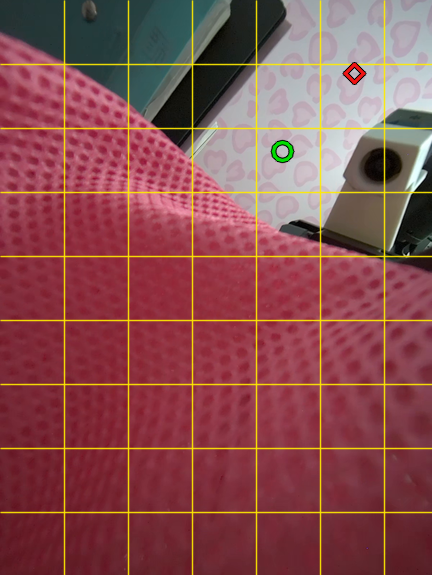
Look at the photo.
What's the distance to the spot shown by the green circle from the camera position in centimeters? 73.5 cm
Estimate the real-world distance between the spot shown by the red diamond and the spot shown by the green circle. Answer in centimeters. 24.3 cm
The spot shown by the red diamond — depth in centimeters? 67.4 cm
